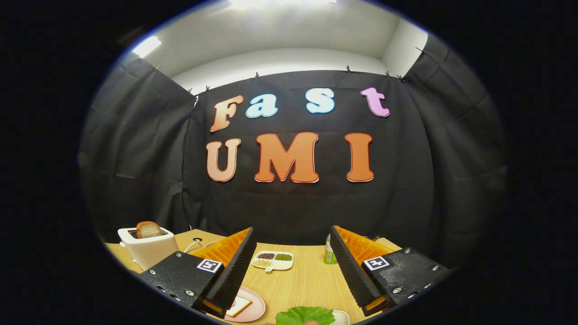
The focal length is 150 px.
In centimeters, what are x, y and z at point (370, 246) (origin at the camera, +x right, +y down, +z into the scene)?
(6.0, 7.0, 8.8)

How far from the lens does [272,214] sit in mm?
802

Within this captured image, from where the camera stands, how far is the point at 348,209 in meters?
0.736

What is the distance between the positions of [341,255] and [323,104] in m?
0.971

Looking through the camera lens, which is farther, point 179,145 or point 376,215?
point 179,145

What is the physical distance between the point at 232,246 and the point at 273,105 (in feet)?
3.370

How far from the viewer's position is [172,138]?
0.927m

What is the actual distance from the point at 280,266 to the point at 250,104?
45.18 inches

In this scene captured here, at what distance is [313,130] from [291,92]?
0.402 metres

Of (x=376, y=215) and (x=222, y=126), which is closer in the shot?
(x=376, y=215)

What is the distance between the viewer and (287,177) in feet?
2.701

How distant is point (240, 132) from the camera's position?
0.949 m

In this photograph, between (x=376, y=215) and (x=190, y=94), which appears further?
(x=190, y=94)

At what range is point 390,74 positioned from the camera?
2.750ft

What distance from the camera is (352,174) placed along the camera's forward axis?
2.522 ft

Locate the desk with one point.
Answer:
(302,282)

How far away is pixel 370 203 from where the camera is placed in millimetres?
720

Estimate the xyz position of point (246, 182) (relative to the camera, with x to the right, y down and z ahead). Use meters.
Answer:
(-0.283, 0.097, 0.868)
